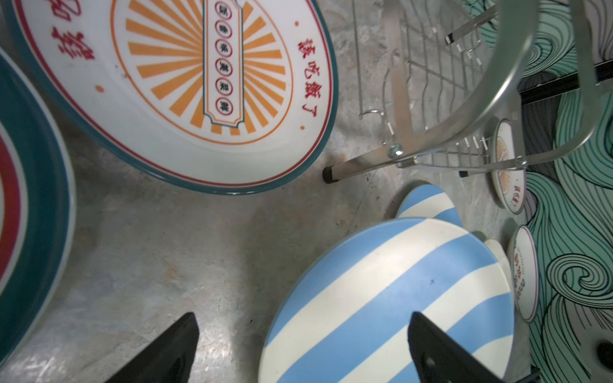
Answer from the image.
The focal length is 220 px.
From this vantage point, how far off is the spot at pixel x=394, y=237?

Depth: 14.9 centimetres.

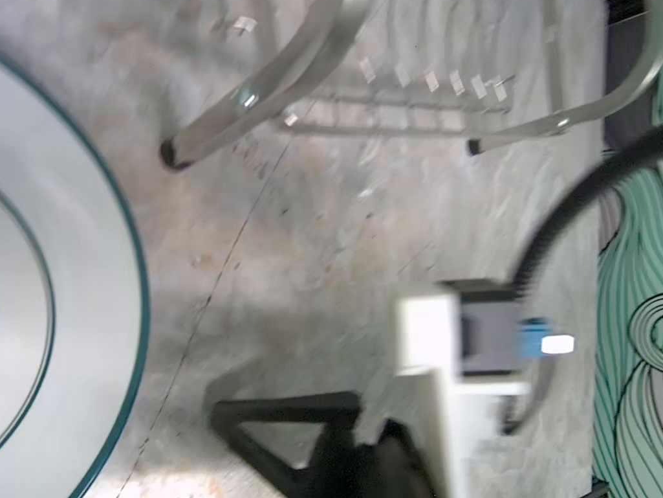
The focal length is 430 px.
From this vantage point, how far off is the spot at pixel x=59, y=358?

Depth: 18.0 centimetres.

